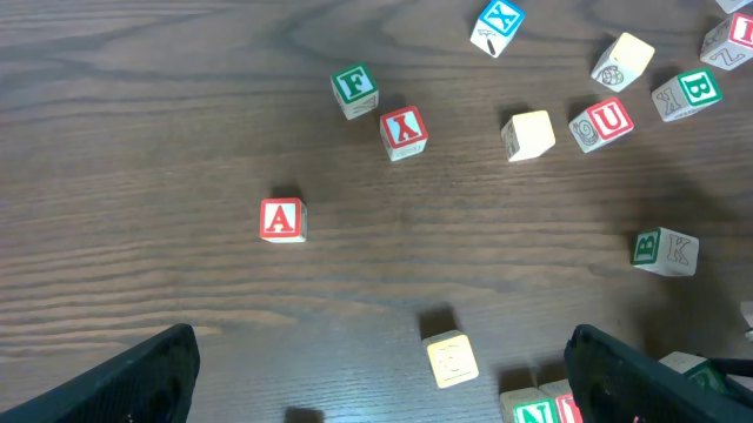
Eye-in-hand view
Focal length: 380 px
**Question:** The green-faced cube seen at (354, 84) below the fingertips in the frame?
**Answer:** No.

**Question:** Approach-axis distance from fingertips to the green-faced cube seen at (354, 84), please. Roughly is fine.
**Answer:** 10 inches.

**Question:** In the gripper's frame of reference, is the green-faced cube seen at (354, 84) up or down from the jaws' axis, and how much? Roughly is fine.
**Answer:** Up: 1 inch.

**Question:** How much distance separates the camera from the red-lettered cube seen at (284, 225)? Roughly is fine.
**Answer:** 11 inches.

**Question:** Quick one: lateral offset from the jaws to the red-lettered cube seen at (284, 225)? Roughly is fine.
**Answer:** Left: 3 inches.

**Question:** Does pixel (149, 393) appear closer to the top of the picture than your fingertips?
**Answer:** No.

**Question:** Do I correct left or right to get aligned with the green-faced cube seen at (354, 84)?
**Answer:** Left.

